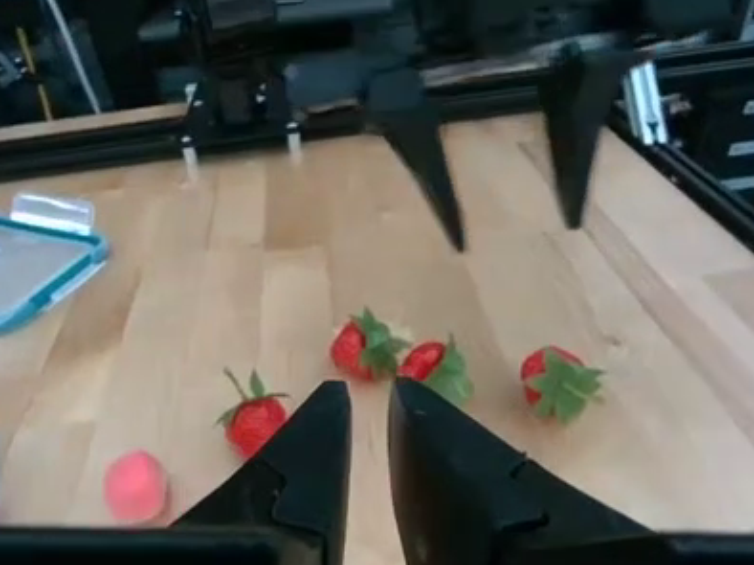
To fit around the strawberry at column 561, row 382, the fingers should spread 1.4 inches.
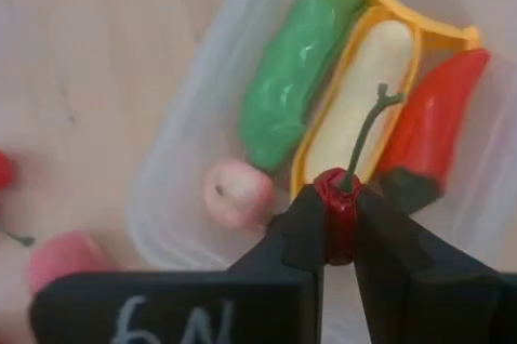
To fit around the pink ball at column 238, row 186, the fingers should spread 1.2 inches.
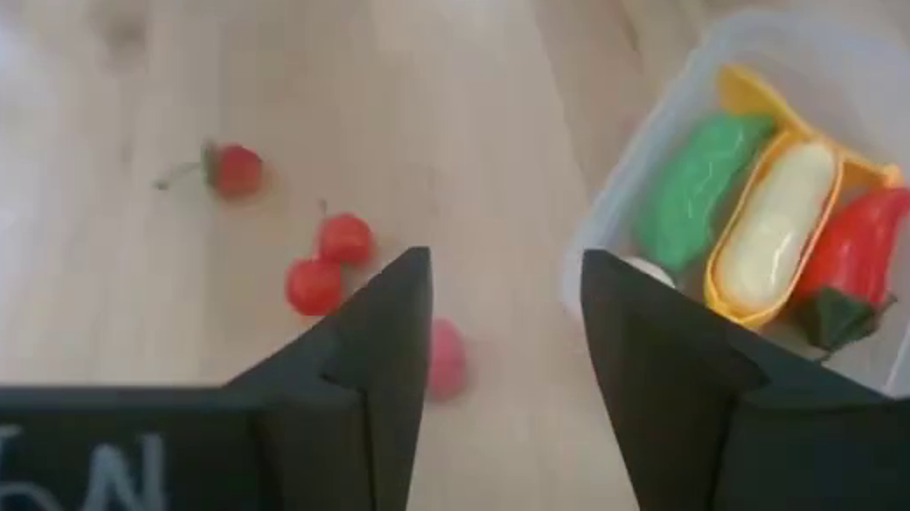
To fit around the red pepper, the fingers should spread 1.1 inches.
